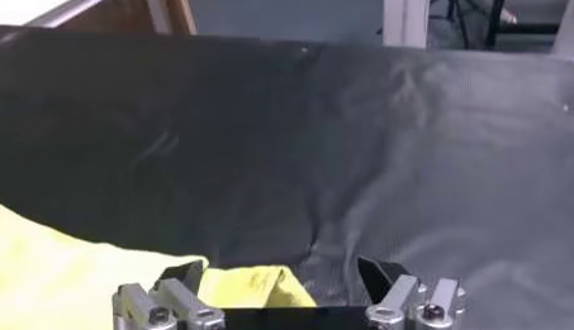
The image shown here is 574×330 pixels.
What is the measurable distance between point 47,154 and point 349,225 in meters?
0.325

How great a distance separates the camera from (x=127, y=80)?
20.96 inches

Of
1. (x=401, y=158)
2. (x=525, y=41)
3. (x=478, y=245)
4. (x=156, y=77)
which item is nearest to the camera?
(x=478, y=245)

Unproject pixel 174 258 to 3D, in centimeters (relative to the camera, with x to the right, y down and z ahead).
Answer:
(-8.3, 6.9, 30.2)

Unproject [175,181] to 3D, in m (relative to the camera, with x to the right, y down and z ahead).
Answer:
(-0.102, 0.015, 0.375)

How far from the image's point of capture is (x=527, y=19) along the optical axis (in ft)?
7.493

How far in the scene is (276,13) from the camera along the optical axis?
2.831 metres

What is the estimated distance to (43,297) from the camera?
266mm

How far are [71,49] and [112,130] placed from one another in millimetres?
268

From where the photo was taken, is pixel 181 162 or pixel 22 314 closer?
pixel 22 314

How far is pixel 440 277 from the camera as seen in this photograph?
0.908 feet

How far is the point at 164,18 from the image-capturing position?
1294 mm

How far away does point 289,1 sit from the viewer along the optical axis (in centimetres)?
295.4

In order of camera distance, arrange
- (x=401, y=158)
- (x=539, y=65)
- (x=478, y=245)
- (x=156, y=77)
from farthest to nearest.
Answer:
(x=156, y=77)
(x=539, y=65)
(x=401, y=158)
(x=478, y=245)

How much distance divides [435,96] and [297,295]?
269 mm

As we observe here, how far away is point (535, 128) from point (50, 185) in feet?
1.481

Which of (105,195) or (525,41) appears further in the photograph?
(525,41)

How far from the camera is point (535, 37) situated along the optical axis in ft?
7.000

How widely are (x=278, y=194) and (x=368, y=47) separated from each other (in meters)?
0.267

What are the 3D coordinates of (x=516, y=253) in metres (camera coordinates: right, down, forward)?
(0.153, 0.059, 0.286)

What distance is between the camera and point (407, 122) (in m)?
0.405

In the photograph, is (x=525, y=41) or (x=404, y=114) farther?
(x=525, y=41)

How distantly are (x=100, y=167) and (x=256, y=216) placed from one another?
17.9 centimetres
